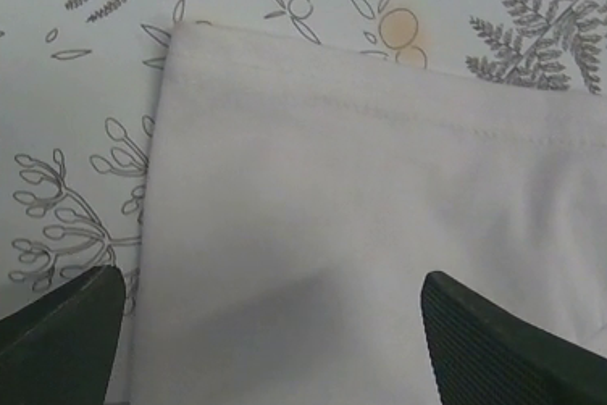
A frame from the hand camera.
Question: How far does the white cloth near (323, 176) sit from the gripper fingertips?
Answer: 1.7 inches.

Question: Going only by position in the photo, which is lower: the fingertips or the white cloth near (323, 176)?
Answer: The fingertips.

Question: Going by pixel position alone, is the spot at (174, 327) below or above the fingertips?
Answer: Below.

